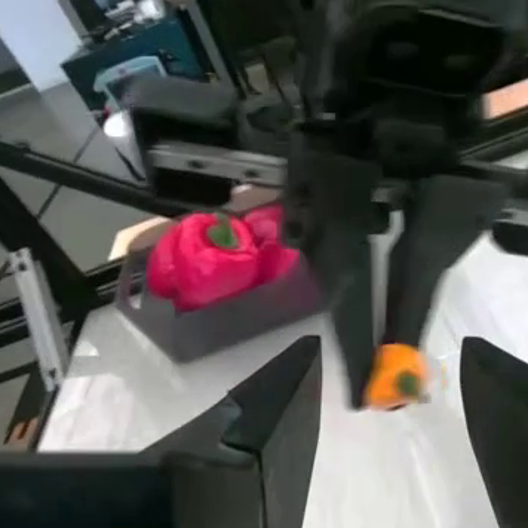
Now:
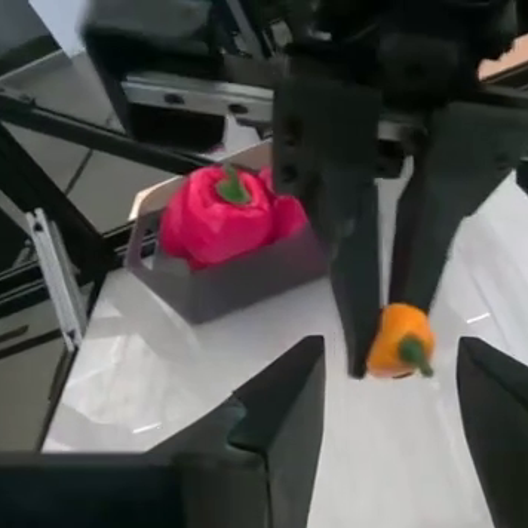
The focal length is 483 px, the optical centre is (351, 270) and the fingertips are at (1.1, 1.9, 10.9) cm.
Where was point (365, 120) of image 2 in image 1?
[364, 187]
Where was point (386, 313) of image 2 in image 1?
[380, 351]
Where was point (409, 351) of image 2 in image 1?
[405, 383]
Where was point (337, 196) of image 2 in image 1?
[339, 250]
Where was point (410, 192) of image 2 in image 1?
[400, 246]
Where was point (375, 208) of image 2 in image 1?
[369, 260]
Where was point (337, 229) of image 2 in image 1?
[339, 279]
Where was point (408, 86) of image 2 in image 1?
[399, 160]
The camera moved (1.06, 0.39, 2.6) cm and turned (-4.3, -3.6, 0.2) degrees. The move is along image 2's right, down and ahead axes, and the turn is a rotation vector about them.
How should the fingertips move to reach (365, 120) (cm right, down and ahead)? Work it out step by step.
Same point in image 1: (364, 187)
Lens distortion: small
Without the rotation = (364, 187) rotated by (4.3, 3.6, -0.2) degrees = (395, 149)
Parallax in x = 395 - 365 = 30 px
Pixels from centre = 395 - 351 = 44 px
Depth = (focal length * move right - pixels from centre * move ahead) / parallax = (483 * 1.06 - 44 * 2.6) / 30 = (511.98 - 114.4) / 30 = 397.58 / 30 = 13.3 cm
Right of the camera = (x - centre x) * depth / focal length = (365 - 351) * 13.3 / 483 = 0.4 cm
Down from the camera = (y - centre y) * depth / focal length = (120 - 270) * 13.3 / 483 = -4.1 cm
Offset = (right, down, depth) - fingertips = (0.4, -4.1, 13.3) - (1.1, 1.9, 10.9) = (-0.7, -6.0, 2.4) cm
Between the fingers? no
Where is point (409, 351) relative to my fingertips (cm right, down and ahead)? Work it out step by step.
Same point in image 1: (405, 383)
Lens distortion: small
Without the rotation = (405, 383) rotated by (4.3, 3.6, -0.2) degrees = (435, 346)
Parallax in x = 435 - 409 = 26 px
Pixels from centre = 435 - 351 = 84 px
Depth = (focal length * move right - pixels from centre * move ahead) / parallax = (483 * 1.06 - 84 * 2.6) / 26 = (511.98 - 218.4) / 26 = 293.58 / 26 = 11.3 cm
Right of the camera = (x - centre x) * depth / focal length = (409 - 351) * 11.3 / 483 = 1.4 cm
Down from the camera = (y - centre y) * depth / focal length = (351 - 270) * 11.3 / 483 = 1.9 cm
Offset = (right, down, depth) - fingertips = (1.4, 1.9, 11.3) - (1.1, 1.9, 10.9) = (0.3, 0.0, 0.4) cm
Between the fingers? yes
